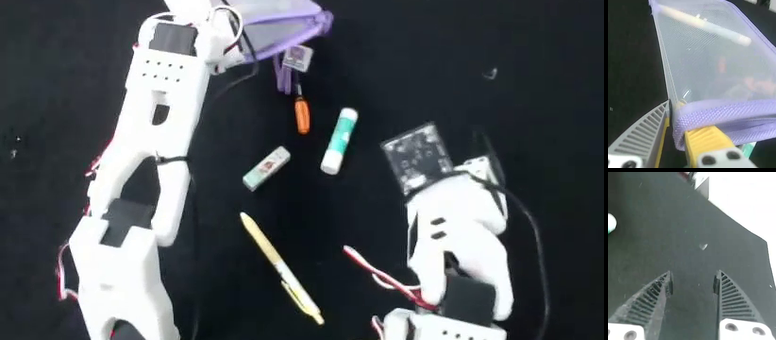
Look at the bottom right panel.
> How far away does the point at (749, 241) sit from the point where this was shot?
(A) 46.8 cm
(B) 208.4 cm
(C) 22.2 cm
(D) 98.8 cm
(A)
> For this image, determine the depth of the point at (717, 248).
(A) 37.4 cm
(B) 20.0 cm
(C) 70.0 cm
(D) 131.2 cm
(A)
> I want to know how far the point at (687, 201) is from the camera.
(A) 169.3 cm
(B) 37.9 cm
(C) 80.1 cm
(B)
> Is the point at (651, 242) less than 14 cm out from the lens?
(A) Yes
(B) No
(B)
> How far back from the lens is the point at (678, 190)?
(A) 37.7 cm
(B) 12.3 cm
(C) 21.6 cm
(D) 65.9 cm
(A)
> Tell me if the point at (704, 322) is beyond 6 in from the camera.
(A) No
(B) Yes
(B)
